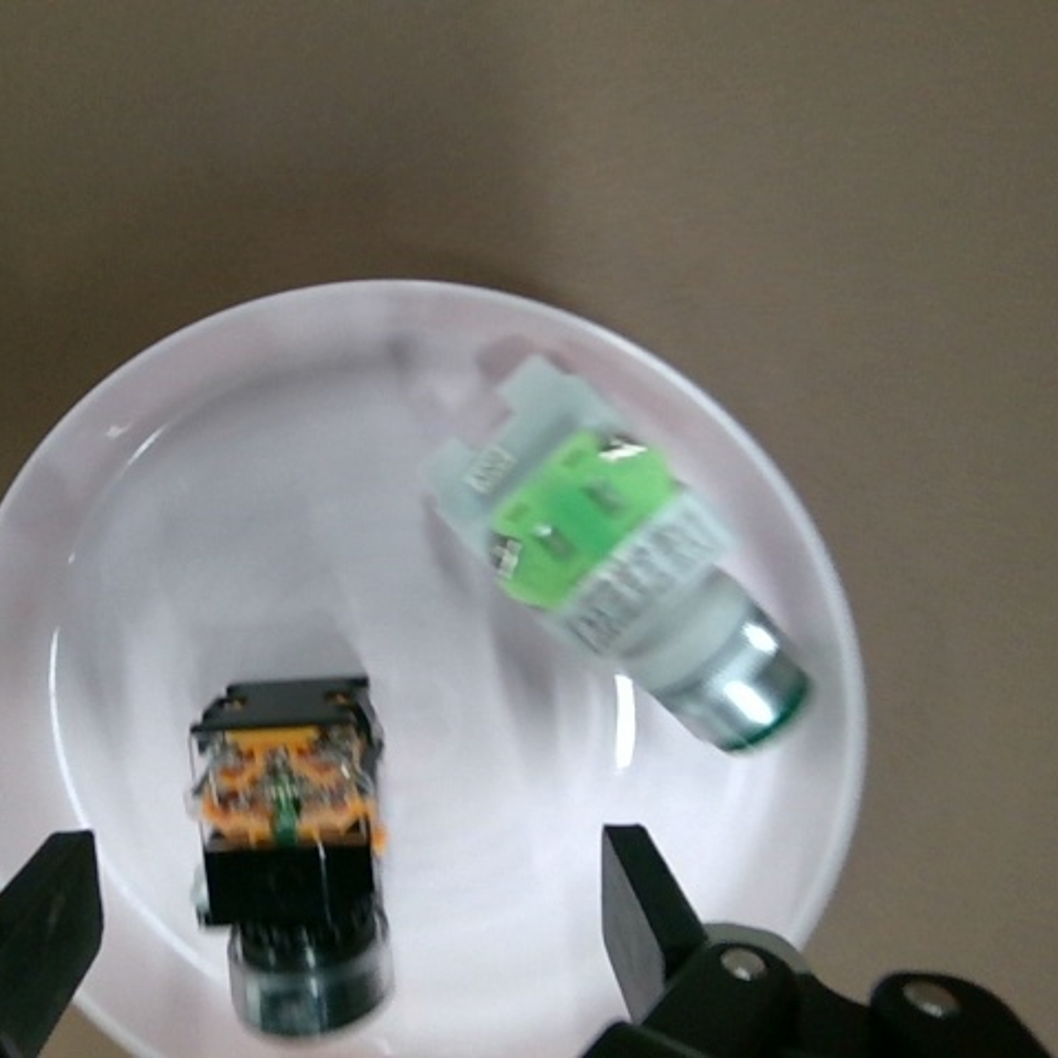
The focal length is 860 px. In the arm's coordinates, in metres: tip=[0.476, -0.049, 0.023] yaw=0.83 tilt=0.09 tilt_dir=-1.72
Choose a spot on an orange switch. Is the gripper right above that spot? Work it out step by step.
Orange switch: pixel (285, 823)
Spot straight below the gripper: (350, 841)
Gap right in the image ≈ -0.013 m
Gap up in the image ≈ 0.003 m
Image right, in the arm's axes = (cos(yaw), sin(yaw)) = (cos(0.83), sin(0.83)) = (0.675, 0.738)
Image up, in the arm's axes = (-sin(yaw), cos(yaw)) = (-0.738, 0.675)
Move = gap right · image right + gap up · image up = -0.013 · (0.675, 0.738) + 0.003 · (-0.738, 0.675) = (-0.011, -0.008) m
Goal = tip + move = (0.476, -0.049) + (-0.011, -0.008) = (0.465, -0.057) m
Length of the move = √((-0.011)² + (-0.008)²) = 0.014 m
Lined up (within 0.02 m)? 0.014 < 0.02, so yes
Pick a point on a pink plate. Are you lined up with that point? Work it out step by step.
Pink plate: pixel (139, 508)
Spot straight below the gripper: (350, 841)
Gap right in the image ≈ -0.045 m
Gap up in the image ≈ 0.061 m
Image right, in the arm's axes = (cos(yaw), sin(yaw)) = (cos(0.83), sin(0.83)) = (0.675, 0.738)
Image up, in the arm's axes = (-sin(yaw), cos(yaw)) = (-0.738, 0.675)
Move = gap right · image right + gap up · image up = -0.045 · (0.675, 0.738) + 0.061 · (-0.738, 0.675) = (-0.075, 0.008) m
Goal = tip + move = (0.476, -0.049) + (-0.075, 0.008) = (0.401, -0.041) m
Length of the move = √((-0.075)² + 0.008²) = 0.075 m
Lined up (within 0.02 m)? 0.075 ≥ 0.02, so no
